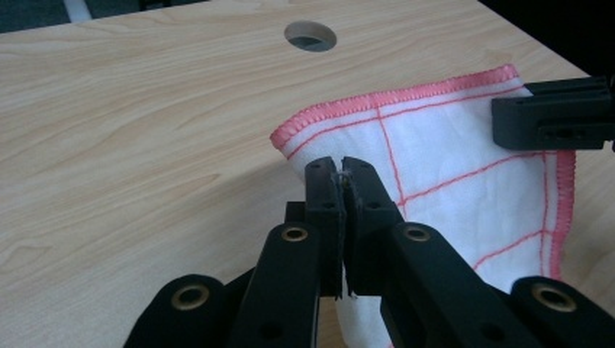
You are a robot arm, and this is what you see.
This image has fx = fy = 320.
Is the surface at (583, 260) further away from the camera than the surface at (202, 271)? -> yes
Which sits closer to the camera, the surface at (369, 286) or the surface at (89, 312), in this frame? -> surface at (369, 286)
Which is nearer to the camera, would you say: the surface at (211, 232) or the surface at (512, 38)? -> surface at (211, 232)
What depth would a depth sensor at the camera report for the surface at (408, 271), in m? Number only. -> 0.062
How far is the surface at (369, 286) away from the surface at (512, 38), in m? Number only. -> 0.391
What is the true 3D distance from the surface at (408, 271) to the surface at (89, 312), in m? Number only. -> 0.153
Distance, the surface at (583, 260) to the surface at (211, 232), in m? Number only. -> 0.232
